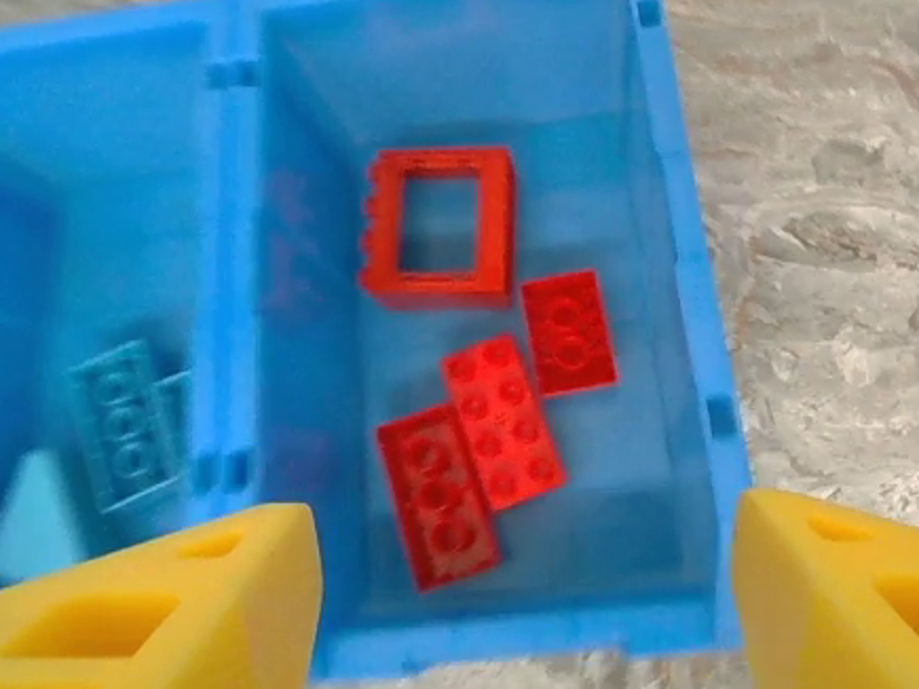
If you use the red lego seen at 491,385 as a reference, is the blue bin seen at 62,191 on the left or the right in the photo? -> Left
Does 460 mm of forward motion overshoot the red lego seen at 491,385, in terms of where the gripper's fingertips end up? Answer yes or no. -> Yes
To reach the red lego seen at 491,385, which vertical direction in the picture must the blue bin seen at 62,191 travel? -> Down
